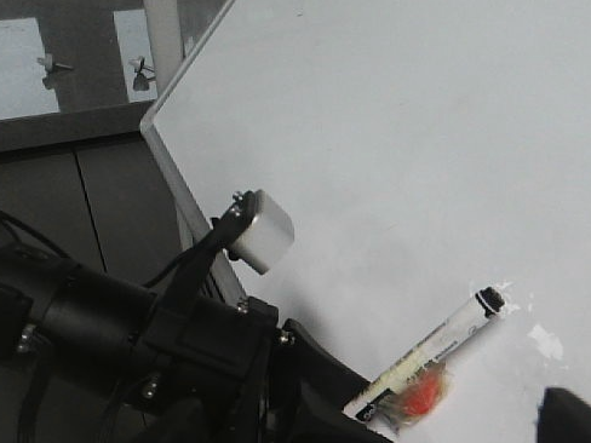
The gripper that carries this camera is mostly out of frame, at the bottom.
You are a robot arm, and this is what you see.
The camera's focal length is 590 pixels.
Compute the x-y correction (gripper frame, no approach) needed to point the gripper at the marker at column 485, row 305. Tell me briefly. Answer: Move the gripper 6.4 cm right and 6.1 cm down.
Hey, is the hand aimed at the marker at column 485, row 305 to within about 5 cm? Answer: no
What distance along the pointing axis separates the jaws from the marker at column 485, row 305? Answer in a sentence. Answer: To be level with the marker at column 485, row 305, the gripper must still advance 20.4 cm.
